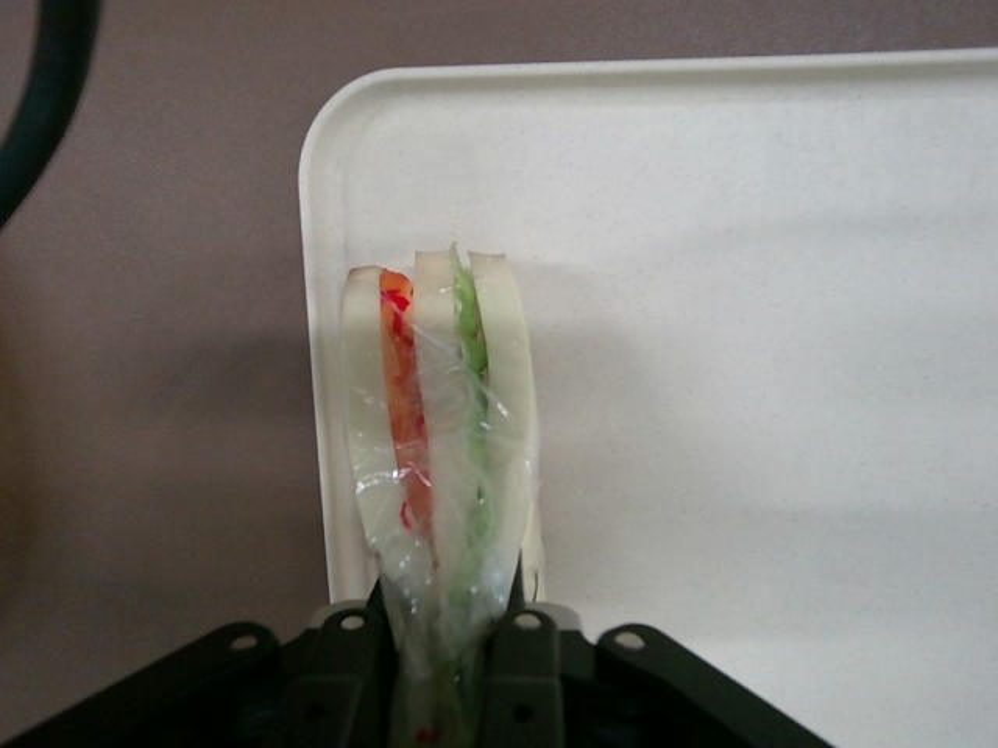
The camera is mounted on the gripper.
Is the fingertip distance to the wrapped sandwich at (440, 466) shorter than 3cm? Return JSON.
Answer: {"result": false}
